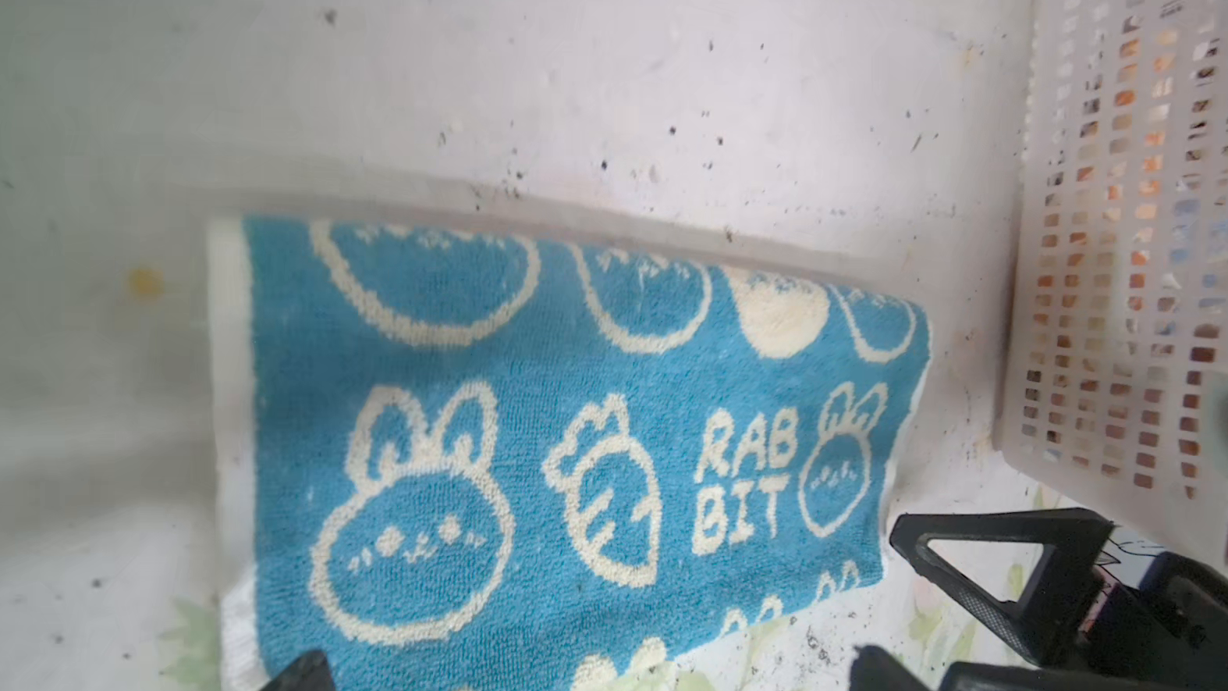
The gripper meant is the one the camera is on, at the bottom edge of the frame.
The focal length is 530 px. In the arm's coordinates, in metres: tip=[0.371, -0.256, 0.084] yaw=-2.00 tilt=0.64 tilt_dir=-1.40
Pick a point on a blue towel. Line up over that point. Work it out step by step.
Blue towel: at (575, 447)
Spot straight below the gripper: (479, 559)
Offset right in the image ≈ 0.030 m
Offset up in the image ≈ 0.027 m
Image right, in the arm's axes = (cos(yaw), sin(yaw)) = (cos(-2.00), sin(-2.00)) = (-0.416, -0.909)
Image up, in the arm's axes = (-sin(yaw), cos(yaw)) = (0.909, -0.416)
Move = offset right * image right + offset up * image up = 0.030 * (-0.416, -0.909) + 0.027 * (0.909, -0.416) = (0.012, -0.039) m
Target = tip + move = (0.371, -0.256) + (0.012, -0.039) = (0.383, -0.295) m
Distance to move = sqrt(0.012^2 + (-0.039)^2) = 0.041 m
Already lined up (within 0.02 m)? 0.041 >= 0.02, so no
